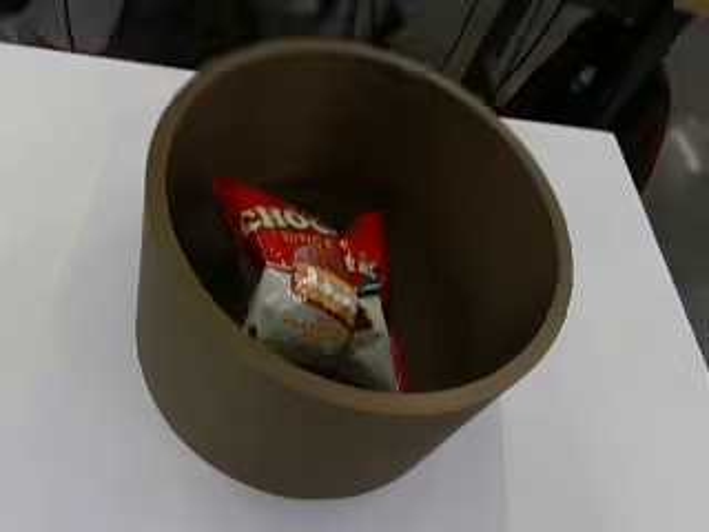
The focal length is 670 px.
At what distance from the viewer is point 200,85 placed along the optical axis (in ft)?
0.825

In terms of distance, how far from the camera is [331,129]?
33.0 cm

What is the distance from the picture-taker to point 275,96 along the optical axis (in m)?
0.294

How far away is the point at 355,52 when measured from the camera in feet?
0.952

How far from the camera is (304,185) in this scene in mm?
357
